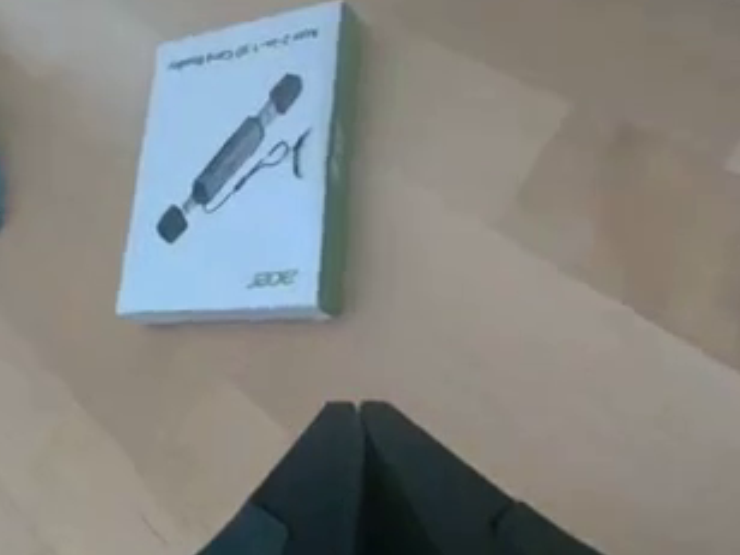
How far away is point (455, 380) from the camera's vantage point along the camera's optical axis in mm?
245

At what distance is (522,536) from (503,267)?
0.188 metres

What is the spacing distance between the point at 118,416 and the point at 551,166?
181 mm

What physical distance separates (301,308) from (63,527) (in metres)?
0.128

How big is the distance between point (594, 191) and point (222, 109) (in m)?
0.141

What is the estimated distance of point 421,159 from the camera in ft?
0.915

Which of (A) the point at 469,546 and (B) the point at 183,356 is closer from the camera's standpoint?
(A) the point at 469,546

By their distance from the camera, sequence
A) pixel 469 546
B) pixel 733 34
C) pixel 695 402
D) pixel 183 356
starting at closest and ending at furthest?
pixel 469 546
pixel 695 402
pixel 733 34
pixel 183 356

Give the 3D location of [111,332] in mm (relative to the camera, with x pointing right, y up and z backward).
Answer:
(-105, -22, -308)

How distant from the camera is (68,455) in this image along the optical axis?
0.969 feet

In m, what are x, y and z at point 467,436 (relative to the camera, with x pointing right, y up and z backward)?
(0.029, -0.048, -0.238)

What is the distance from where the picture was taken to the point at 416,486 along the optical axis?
7.9cm

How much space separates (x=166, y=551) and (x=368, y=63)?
19.5cm

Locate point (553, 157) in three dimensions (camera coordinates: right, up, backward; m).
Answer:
(0.058, 0.038, -0.260)

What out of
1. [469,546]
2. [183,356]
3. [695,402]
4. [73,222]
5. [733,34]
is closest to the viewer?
[469,546]

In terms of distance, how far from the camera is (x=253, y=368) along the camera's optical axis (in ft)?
0.904

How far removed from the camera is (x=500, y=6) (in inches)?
11.39

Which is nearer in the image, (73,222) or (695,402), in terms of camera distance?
(695,402)

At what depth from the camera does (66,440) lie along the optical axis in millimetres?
298

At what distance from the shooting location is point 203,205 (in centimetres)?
29.0

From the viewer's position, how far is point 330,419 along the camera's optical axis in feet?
0.318

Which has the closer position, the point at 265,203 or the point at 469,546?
the point at 469,546

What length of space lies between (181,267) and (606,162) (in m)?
0.150
